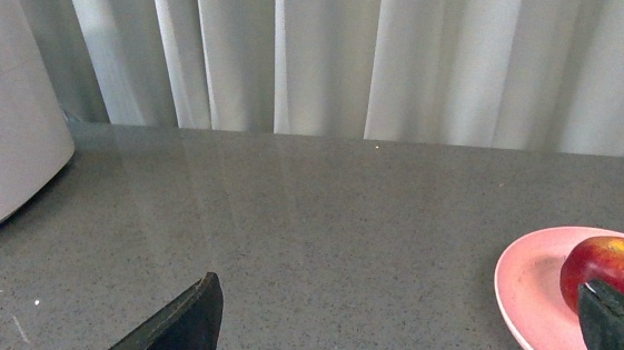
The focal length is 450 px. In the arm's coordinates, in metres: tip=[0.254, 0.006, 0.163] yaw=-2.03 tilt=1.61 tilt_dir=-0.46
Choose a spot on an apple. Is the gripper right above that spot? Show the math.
Apple: pixel (618, 261)
Going straight down, the gripper lands: below the image
Error right in the image ≈ 0.216 m
Error up in the image ≈ 0.220 m
Image right, in the arm's axes = (cos(yaw), sin(yaw)) = (cos(-2.03), sin(-2.03)) = (-0.443, -0.896)
Image up, in the arm's axes = (-sin(yaw), cos(yaw)) = (0.896, -0.443)
Move = error right × image right + error up × image up = 0.216 × (-0.443, -0.896) + 0.220 × (0.896, -0.443) = (0.101, -0.291) m
Goal = tip + move = (0.254, 0.006) + (0.101, -0.291) = (0.355, -0.285) m
Length of the move = √(0.101² + (-0.291)²) = 0.308 m
Lined up (within 0.02 m)? 0.308 ≥ 0.02, so no
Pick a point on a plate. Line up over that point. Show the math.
Plate: pixel (537, 315)
Going straight down, the gripper lands: below the image
Error right in the image ≈ 0.167 m
Error up in the image ≈ 0.231 m
Image right, in the arm's axes = (cos(yaw), sin(yaw)) = (cos(-2.03), sin(-2.03)) = (-0.443, -0.896)
Image up, in the arm's axes = (-sin(yaw), cos(yaw)) = (0.896, -0.443)
Move = error right × image right + error up × image up = 0.167 × (-0.443, -0.896) + 0.231 × (0.896, -0.443) = (0.133, -0.252) m
Goal = tip + move = (0.254, 0.006) + (0.133, -0.252) = (0.387, -0.246) m
Length of the move = √(0.133² + (-0.252)²) = 0.285 m
Lined up already (within 0.02 m)? 0.285 ≥ 0.02, so no
